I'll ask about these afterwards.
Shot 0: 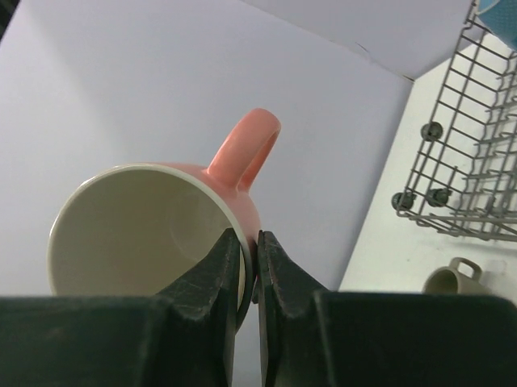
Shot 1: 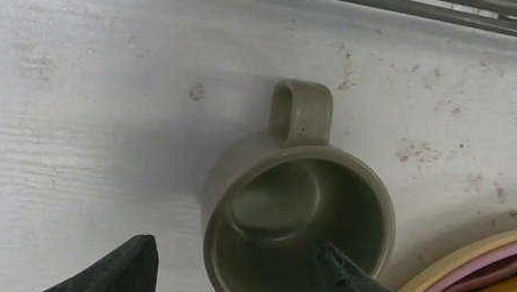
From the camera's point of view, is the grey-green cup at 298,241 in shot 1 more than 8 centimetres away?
yep
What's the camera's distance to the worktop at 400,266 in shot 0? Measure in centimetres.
62.4
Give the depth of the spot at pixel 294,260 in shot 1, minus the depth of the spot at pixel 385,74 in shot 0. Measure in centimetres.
-69.8
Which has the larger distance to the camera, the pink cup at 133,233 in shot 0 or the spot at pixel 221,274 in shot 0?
pink cup at 133,233 in shot 0
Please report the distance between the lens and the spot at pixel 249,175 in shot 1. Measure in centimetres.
15.6
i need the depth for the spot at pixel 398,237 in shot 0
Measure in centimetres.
66.7
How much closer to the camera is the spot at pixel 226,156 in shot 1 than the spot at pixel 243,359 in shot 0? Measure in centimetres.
60.1
